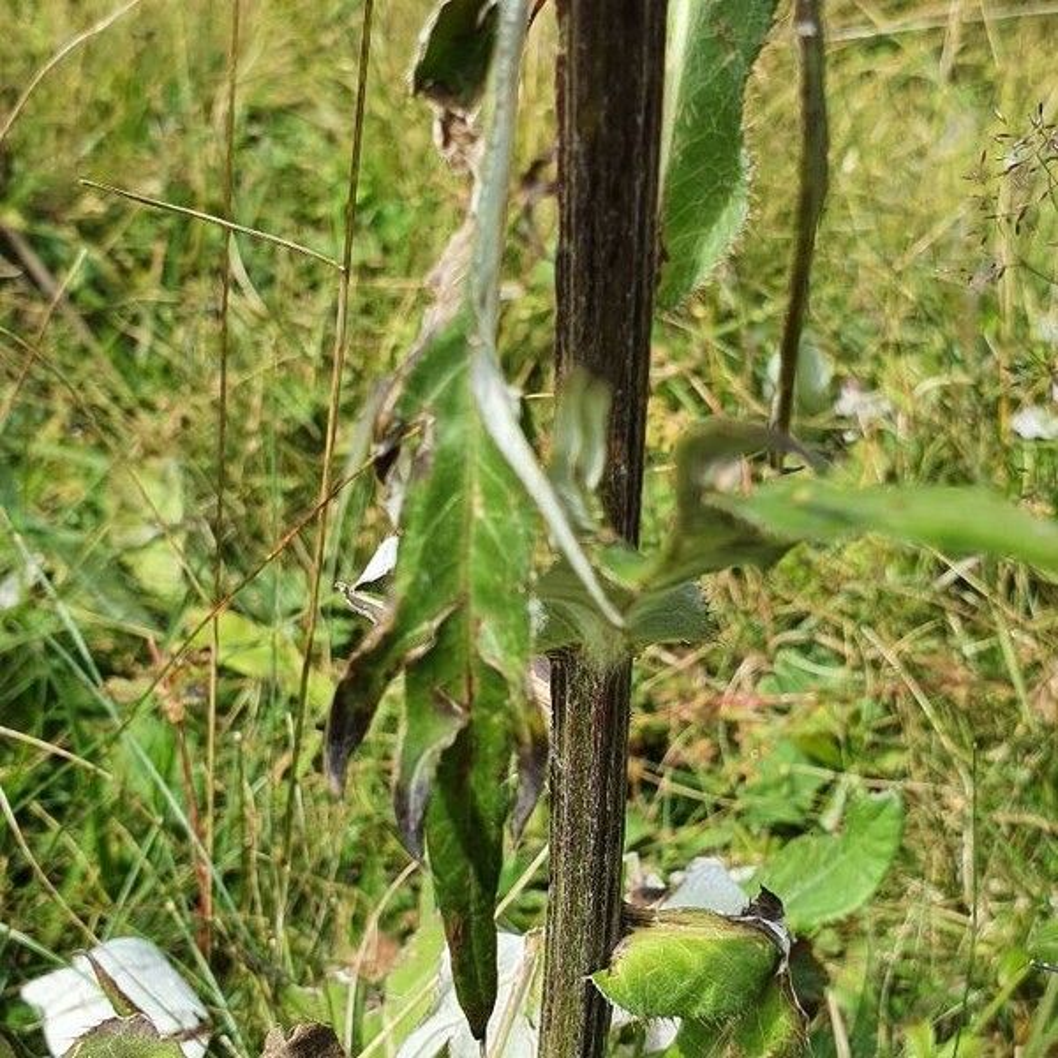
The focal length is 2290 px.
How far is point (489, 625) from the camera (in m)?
0.256
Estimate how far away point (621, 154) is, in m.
0.261
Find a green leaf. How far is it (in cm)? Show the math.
Location: (464, 653)
Edges: (459, 320), (475, 1034)
Size in pixels = √((475 − 459)² + (1034 − 320)²) = 714 px
Real size ≈ 8.0 cm
Distance = focal length × real size ÷ size in pixels = 2290 × 8.0 ÷ 714 = 25.7 cm
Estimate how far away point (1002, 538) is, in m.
0.227
